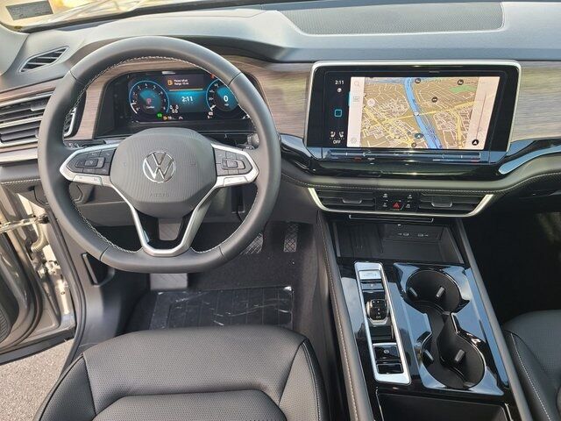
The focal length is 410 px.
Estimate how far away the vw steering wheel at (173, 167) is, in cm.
63.8
